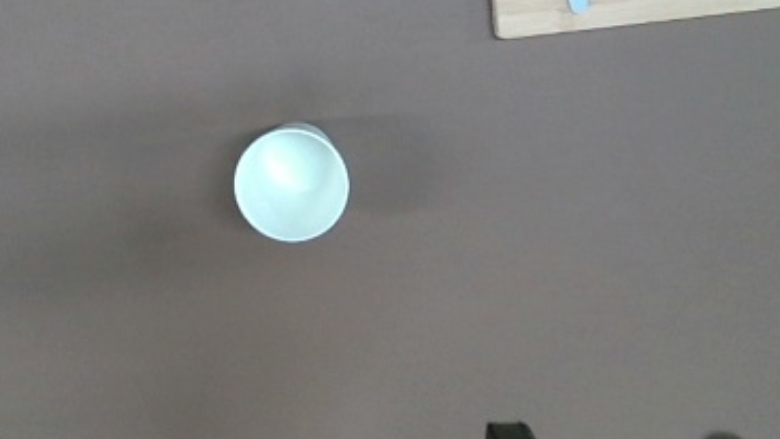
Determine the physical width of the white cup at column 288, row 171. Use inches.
3.0
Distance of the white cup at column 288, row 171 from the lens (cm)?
57.8
